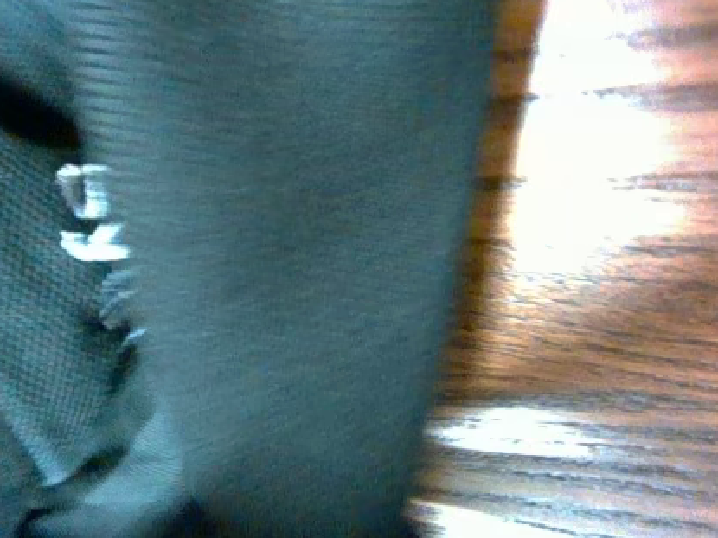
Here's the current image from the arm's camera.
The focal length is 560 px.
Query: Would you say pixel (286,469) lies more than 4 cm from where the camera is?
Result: Yep
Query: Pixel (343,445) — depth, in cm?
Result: 7.6 cm
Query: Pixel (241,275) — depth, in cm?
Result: 6.7 cm
